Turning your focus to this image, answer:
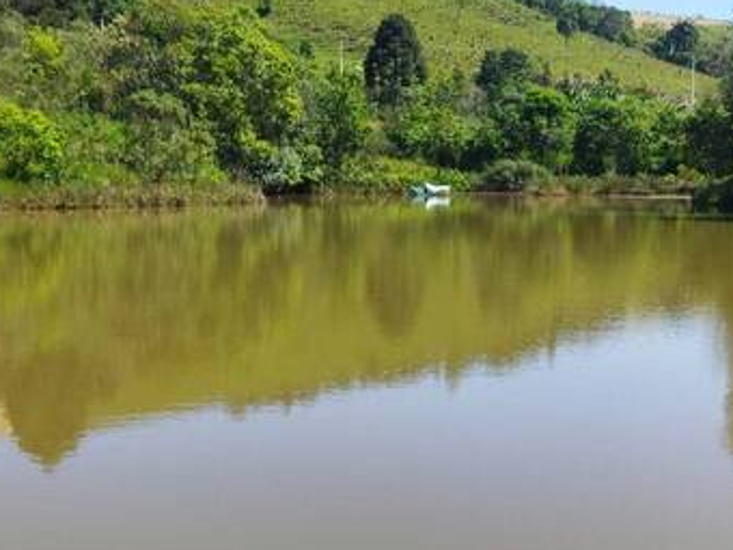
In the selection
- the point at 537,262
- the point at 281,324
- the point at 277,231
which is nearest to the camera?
the point at 281,324

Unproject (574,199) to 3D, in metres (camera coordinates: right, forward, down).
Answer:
(8.97, 51.01, -3.26)

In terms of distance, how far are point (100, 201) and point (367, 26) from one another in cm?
3879

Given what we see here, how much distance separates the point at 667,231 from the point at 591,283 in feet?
36.2

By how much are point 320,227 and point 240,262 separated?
9.64m

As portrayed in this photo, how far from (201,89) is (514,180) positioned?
1724cm

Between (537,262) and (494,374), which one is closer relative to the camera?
(494,374)

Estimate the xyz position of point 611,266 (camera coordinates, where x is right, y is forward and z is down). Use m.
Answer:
(4.21, 20.32, -0.15)

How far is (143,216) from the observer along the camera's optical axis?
116ft

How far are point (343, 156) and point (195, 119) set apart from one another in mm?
9818

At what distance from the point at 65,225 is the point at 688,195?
31174 mm

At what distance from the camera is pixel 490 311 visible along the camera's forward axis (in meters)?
14.8

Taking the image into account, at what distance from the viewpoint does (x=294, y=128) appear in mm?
47881

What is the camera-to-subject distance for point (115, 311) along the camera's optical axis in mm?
14610

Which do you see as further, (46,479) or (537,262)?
(537,262)

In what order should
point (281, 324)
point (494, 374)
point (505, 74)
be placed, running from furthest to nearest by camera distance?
point (505, 74) > point (281, 324) > point (494, 374)

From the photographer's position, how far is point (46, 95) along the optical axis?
137 ft

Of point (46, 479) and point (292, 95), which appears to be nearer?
point (46, 479)

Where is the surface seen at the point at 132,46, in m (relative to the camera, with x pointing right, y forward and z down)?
(-8.44, 44.18, -8.28)

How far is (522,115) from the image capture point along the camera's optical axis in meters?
57.2

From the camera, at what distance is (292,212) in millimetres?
38199

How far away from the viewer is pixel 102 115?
4270 centimetres

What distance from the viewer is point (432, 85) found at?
59866 millimetres
